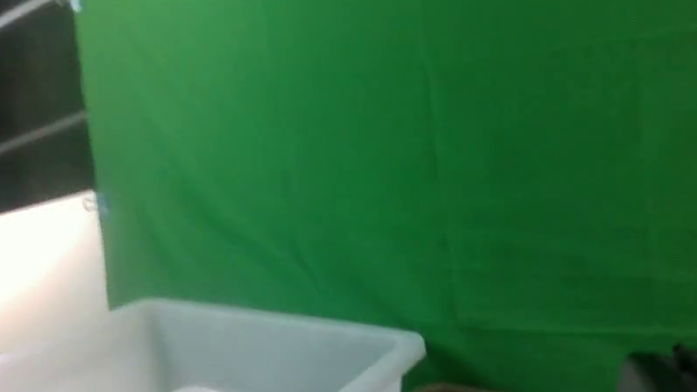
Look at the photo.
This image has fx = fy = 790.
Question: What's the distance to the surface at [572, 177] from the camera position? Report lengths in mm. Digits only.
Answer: 707

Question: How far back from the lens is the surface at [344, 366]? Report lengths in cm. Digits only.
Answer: 83.8

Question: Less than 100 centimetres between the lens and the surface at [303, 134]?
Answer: yes

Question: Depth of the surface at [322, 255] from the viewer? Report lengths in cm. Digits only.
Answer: 88.0

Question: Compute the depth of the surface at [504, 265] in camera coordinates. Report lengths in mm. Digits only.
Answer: 760

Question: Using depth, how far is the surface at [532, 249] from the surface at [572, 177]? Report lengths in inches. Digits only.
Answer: 3.2

